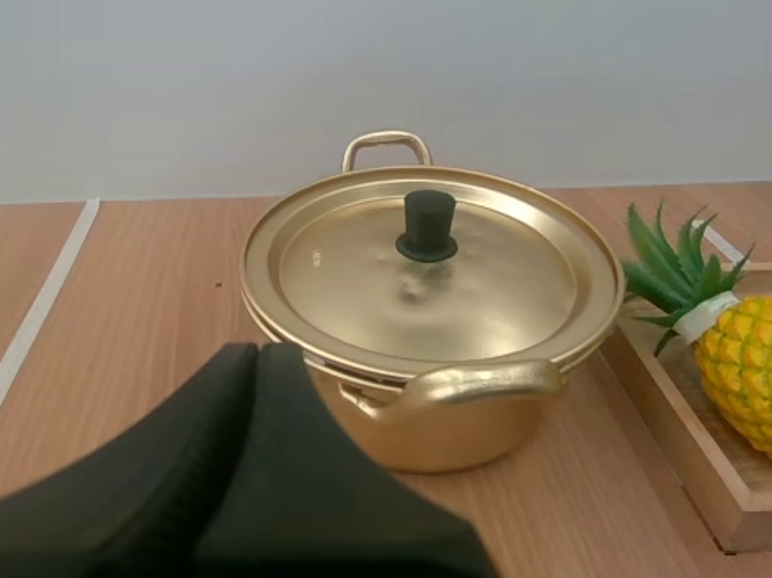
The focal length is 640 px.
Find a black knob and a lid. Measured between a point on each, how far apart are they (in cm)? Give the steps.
Black knob: at (428, 242), depth: about 28.4 cm
Lid: at (402, 271), depth: about 27.9 cm
Offset across the image: about 1.8 cm
Depth offset = 28.4 - 27.9 = 0.5 cm
Total distance = sqrt(offset across the image^2 + depth offset^2) = sqrt(1.8^2 + 0.5^2) = 1.9 cm
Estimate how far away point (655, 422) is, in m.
0.293
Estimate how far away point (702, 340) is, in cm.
28.4
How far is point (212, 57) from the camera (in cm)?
44.6
